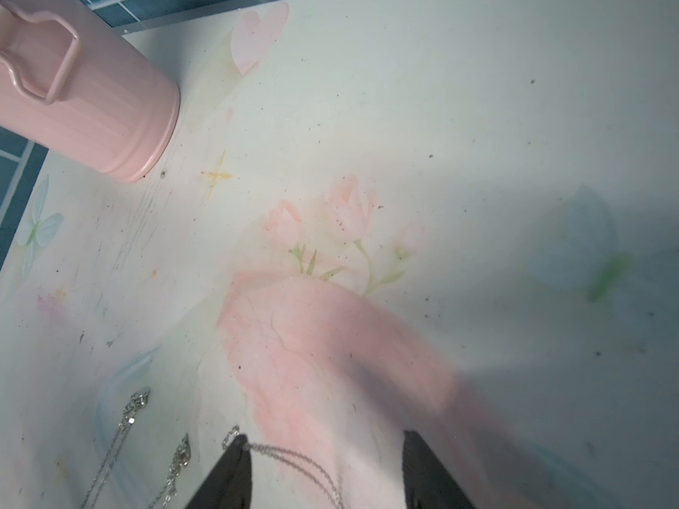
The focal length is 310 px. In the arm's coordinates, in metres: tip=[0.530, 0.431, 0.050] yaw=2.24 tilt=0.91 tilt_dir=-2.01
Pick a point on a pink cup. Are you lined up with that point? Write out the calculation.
Pink cup: pixel (13, 51)
Going straight down, the gripper lands at: (357, 432)
Offset right in the image ≈ -0.144 m
Offset up in the image ≈ 0.168 m
Image right, in the arm's axes = (cos(yaw), sin(yaw)) = (cos(2.24), sin(2.24)) = (-0.620, 0.784)
Image up, in the arm's axes = (-sin(yaw), cos(yaw)) = (-0.784, -0.620)
Move = offset right * image right + offset up * image up = -0.144 * (-0.620, 0.784) + 0.168 * (-0.784, -0.620) = (-0.042, -0.217) m
Target = tip + move = (0.530, 0.431) + (-0.042, -0.217) = (0.488, 0.214) m
Length of the move = sqrt((-0.042)^2 + (-0.217)^2) = 0.221 m
Lined up (within 0.02 m)? 0.221 >= 0.02, so no
